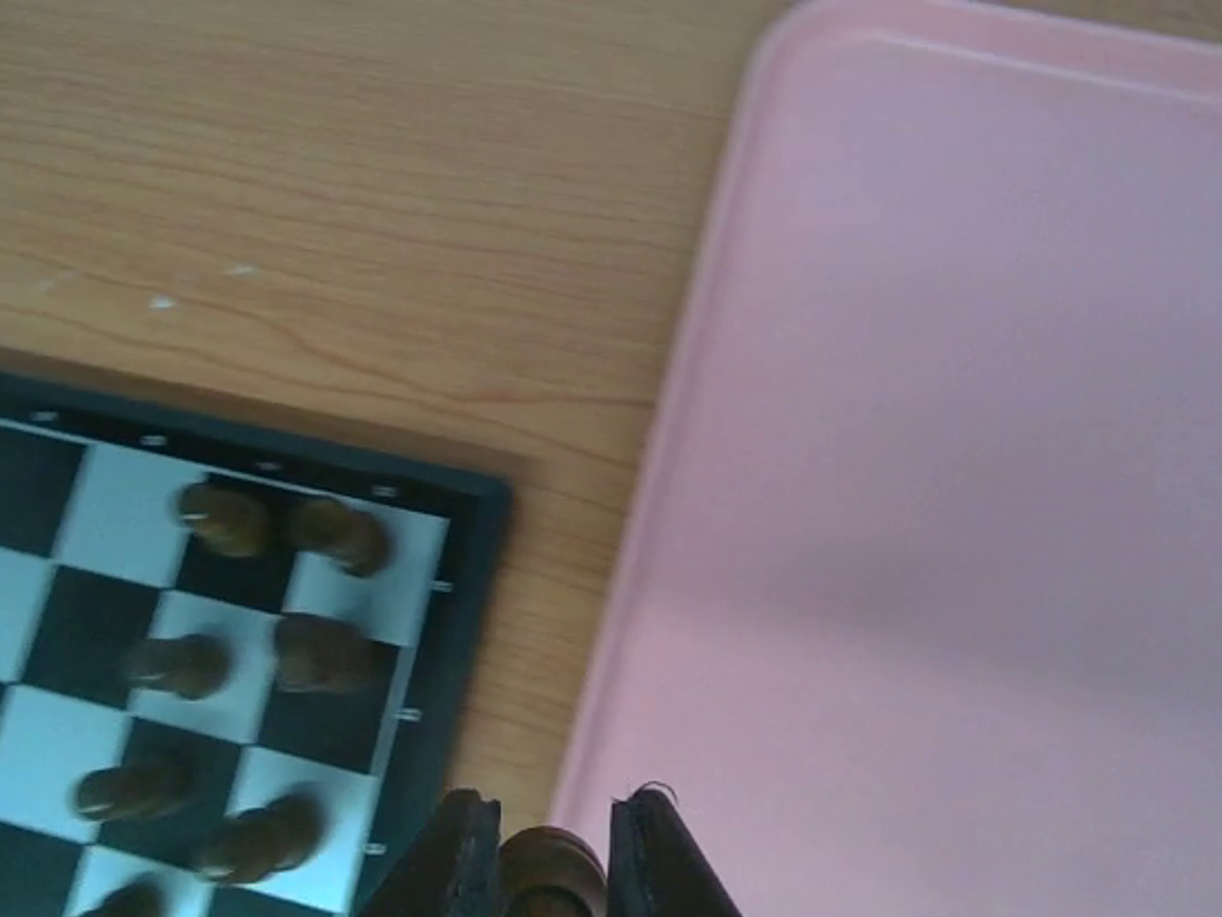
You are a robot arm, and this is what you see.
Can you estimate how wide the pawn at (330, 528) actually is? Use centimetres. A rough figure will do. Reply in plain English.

The span of the pawn at (330, 528) from edge to edge is 1 centimetre.

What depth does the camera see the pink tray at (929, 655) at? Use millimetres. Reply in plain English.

Relative to the camera, the pink tray at (929, 655) sits at a depth of 217 millimetres.

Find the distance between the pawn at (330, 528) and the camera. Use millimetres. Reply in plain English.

The pawn at (330, 528) is at a depth of 189 millimetres.

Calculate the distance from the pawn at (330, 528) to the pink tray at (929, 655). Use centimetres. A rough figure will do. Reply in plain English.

The pink tray at (929, 655) lies at a distance from the pawn at (330, 528) of about 15 centimetres.

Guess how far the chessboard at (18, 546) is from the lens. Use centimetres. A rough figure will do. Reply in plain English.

The camera is separated from the chessboard at (18, 546) by 22 centimetres.

